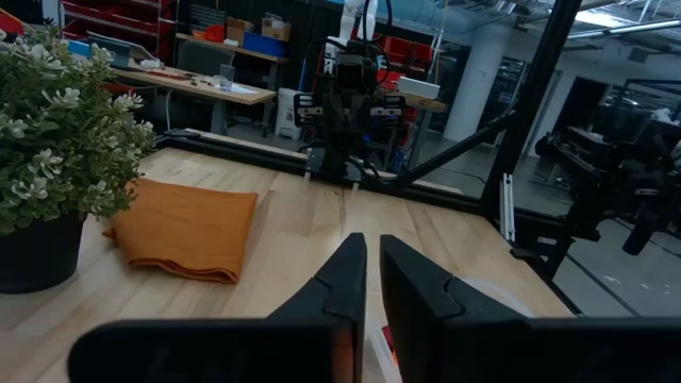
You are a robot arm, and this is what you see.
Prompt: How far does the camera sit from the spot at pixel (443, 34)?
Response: 493.2 centimetres

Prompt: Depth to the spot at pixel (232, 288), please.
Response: 36.4 centimetres

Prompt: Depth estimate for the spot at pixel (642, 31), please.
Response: 424.9 centimetres

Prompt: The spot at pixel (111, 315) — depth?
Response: 29.8 centimetres

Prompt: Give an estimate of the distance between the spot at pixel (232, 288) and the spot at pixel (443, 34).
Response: 539.4 centimetres

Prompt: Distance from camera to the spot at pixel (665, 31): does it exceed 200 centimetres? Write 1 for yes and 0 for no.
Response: 1

